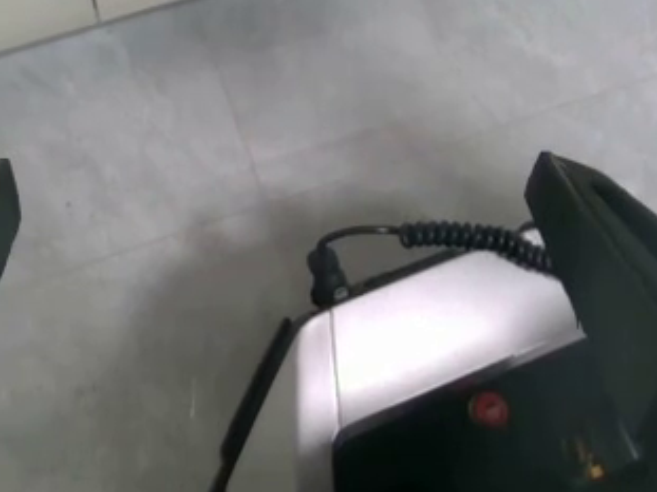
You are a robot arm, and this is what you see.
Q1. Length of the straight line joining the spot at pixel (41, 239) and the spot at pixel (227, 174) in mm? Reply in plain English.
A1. About 223 millimeters, straight-line.

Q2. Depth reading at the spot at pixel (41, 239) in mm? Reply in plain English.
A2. It's roughly 731 millimeters from the lens.

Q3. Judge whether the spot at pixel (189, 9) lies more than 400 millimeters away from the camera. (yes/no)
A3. yes

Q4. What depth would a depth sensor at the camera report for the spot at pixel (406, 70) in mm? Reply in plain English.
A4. That's 854 millimeters.

